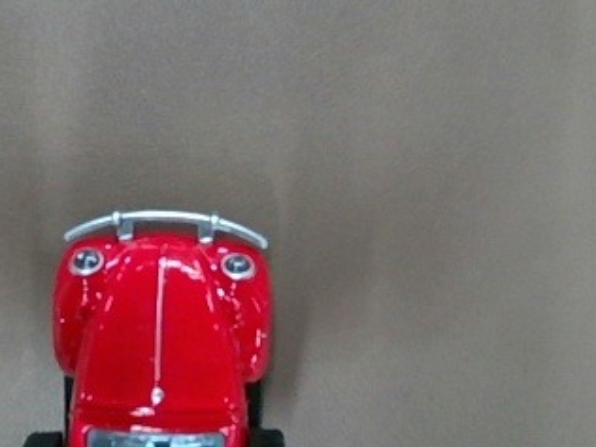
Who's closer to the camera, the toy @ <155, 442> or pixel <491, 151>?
toy @ <155, 442>
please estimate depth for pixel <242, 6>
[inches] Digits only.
6.1
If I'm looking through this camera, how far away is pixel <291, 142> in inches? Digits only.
6.4
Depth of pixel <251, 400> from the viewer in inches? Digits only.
6.4
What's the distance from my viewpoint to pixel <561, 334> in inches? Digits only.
7.0
